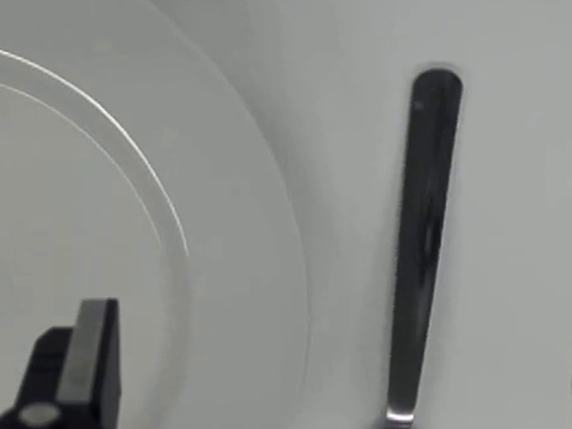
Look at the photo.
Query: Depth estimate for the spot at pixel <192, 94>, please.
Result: 26.0 centimeters, roughly.
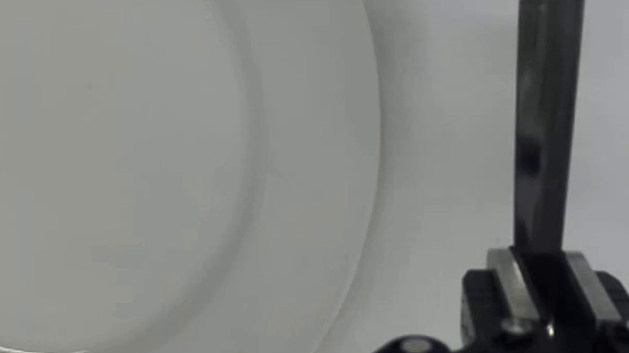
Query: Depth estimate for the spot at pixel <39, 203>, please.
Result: 25.6 centimeters, roughly.
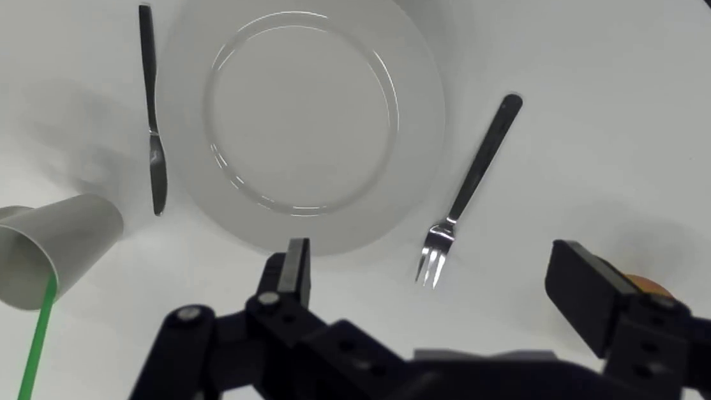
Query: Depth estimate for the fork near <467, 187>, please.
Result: 39.7 centimeters, roughly.
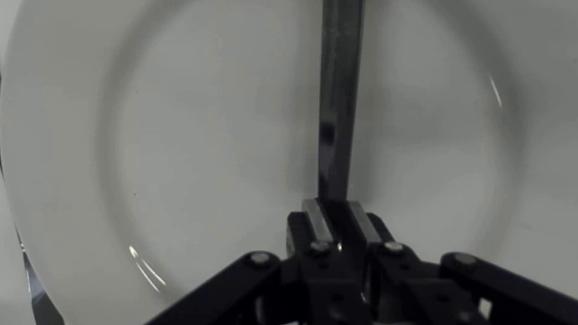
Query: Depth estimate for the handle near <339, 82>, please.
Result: 16.4 centimeters, roughly.
